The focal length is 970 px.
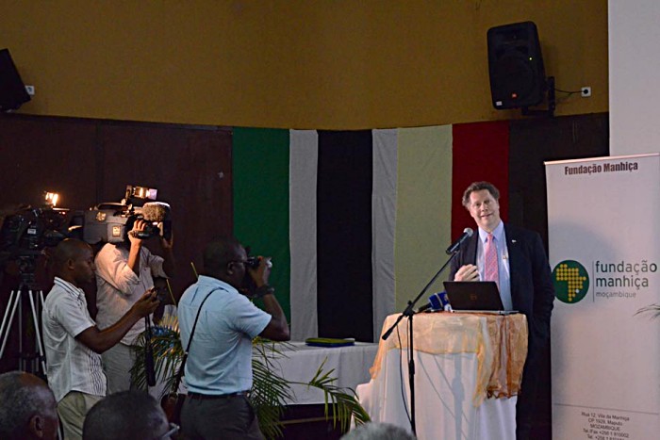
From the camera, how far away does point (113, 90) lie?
7945 mm

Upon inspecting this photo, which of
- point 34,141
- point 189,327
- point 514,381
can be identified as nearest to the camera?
point 189,327

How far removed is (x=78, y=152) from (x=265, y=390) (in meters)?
3.21

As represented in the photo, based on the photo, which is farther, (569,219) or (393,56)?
(393,56)

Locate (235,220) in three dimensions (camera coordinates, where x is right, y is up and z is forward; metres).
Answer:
(-0.82, 0.00, 8.44)

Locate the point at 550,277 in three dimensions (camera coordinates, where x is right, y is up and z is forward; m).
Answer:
(1.33, -0.35, 5.86)

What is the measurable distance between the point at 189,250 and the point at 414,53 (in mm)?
2567

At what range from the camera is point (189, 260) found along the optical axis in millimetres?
8258

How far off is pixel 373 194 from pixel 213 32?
6.52ft

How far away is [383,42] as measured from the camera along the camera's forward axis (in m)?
8.56

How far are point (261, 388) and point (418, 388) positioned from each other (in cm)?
88

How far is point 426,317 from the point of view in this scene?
5.17 metres

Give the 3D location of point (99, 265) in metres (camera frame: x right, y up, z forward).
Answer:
(-1.53, -0.30, 6.42)

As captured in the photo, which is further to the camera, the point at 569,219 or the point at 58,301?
the point at 569,219

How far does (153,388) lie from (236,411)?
8.36 ft

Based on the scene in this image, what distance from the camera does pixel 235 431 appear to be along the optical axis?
13.2 feet

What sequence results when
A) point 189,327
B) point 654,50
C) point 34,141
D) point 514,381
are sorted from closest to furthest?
point 189,327
point 514,381
point 654,50
point 34,141

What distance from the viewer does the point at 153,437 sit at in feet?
7.41

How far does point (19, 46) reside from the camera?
7.51 m

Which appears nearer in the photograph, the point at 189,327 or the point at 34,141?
the point at 189,327

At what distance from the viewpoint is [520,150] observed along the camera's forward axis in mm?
7719

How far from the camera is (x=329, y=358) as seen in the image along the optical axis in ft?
22.1

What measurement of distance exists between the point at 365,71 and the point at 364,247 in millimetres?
1570
